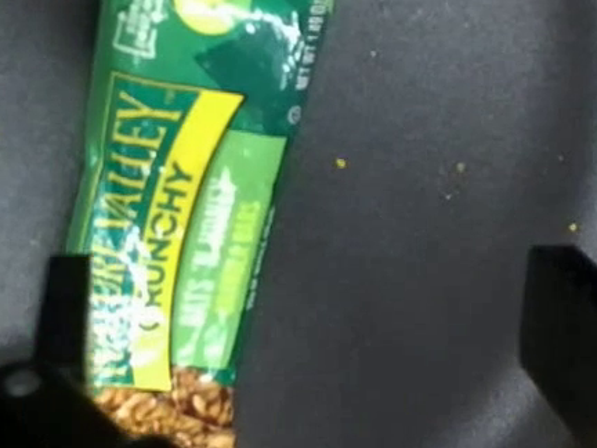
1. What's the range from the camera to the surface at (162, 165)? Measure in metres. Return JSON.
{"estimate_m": 0.192}
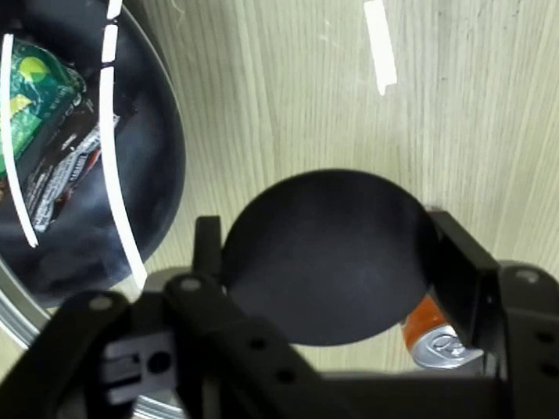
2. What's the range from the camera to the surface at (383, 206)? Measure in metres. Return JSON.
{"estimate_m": 0.153}
